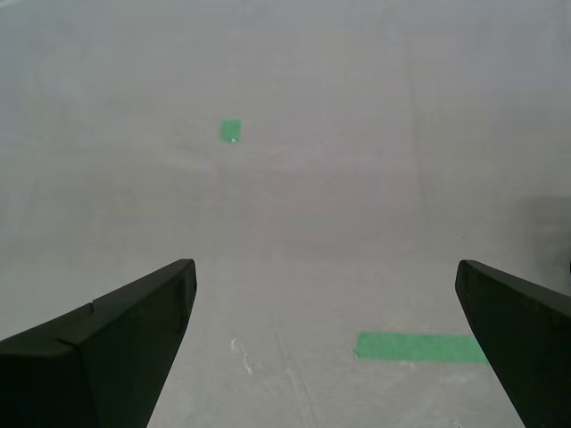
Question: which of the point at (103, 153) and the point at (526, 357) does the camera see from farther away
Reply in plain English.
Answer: The point at (103, 153) is deeper.

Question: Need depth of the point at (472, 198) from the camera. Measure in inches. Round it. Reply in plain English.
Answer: 12 in from the camera.

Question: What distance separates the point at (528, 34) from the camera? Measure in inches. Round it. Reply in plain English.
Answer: I'd say 15 in.

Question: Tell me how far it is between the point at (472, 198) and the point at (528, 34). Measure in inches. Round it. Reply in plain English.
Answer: Around 9 in, point to point.

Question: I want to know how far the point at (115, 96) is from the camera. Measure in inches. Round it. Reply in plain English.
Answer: Roughly 13 in from the viewpoint.

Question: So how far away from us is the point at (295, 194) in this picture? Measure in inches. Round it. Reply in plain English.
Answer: 12 in, roughly.

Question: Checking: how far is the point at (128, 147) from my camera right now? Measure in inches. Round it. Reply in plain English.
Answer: Somewhere near 13 in.

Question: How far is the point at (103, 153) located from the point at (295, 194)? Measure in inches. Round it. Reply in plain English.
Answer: Roughly 7 in in a straight line.

